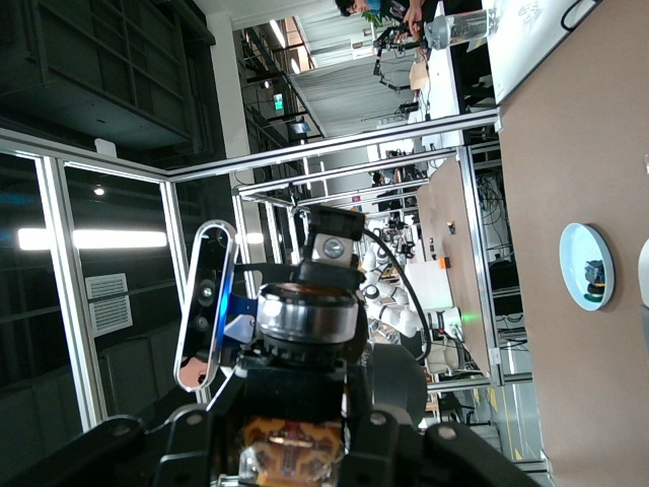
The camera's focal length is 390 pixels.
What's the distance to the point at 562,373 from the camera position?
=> 41.8 in
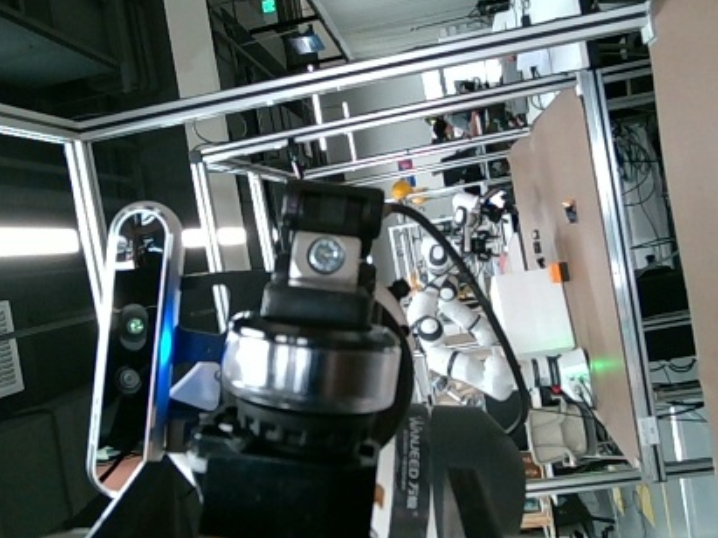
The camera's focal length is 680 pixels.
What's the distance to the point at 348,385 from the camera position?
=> 6.2 in
